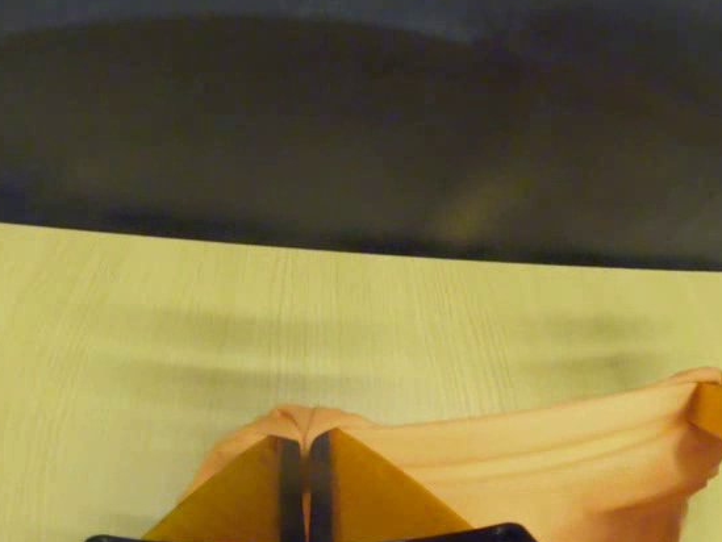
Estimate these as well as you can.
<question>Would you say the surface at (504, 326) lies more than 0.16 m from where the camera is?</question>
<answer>Yes.</answer>
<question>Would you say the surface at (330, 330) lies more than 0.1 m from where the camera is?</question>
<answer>Yes.</answer>
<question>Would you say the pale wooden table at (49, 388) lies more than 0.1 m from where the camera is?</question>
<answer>Yes.</answer>
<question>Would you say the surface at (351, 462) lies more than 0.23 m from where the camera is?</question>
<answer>No.</answer>
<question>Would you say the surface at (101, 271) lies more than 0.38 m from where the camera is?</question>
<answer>No.</answer>
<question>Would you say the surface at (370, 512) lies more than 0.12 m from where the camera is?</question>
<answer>No.</answer>
